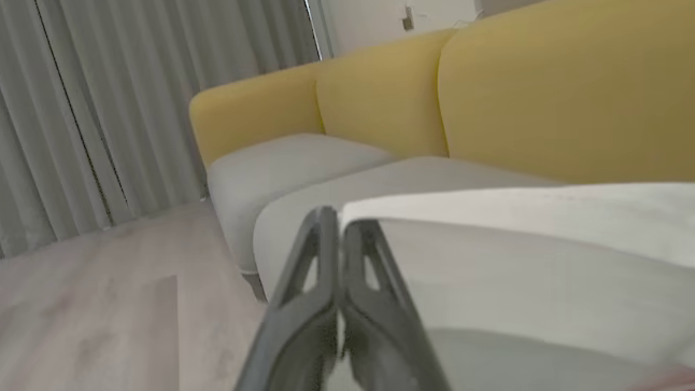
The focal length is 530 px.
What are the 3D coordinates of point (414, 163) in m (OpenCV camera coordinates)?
(0.170, -0.083, 1.335)

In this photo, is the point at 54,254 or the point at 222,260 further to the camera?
the point at 54,254

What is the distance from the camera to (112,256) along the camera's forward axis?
8.170 feet

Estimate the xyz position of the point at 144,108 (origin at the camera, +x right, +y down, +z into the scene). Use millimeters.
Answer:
(-1229, -530, 3142)

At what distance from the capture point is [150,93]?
313.7 cm

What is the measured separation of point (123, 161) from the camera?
123.86 inches

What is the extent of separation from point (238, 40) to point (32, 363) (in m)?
2.275

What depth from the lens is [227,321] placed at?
152.8cm

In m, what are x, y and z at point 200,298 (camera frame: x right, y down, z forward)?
(-0.491, 0.344, 1.754)

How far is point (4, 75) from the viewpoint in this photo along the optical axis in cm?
287.9

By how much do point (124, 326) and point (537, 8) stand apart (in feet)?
4.898

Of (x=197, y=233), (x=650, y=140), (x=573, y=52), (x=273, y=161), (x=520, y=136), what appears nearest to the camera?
(x=650, y=140)

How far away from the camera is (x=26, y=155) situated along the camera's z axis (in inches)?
116.93

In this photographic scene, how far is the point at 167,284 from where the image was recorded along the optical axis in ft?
6.409

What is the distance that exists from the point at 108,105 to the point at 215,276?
1.703m

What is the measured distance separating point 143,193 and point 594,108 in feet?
9.350

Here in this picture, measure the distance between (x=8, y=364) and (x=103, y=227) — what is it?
1.659 m

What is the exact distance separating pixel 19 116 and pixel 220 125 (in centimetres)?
135.5

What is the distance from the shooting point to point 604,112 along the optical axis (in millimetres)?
904

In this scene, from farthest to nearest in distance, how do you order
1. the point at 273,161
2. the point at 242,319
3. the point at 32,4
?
the point at 32,4 > the point at 273,161 > the point at 242,319

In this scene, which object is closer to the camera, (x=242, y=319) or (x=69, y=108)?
(x=242, y=319)

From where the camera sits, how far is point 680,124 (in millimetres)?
765

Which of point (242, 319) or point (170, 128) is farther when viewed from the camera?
point (170, 128)
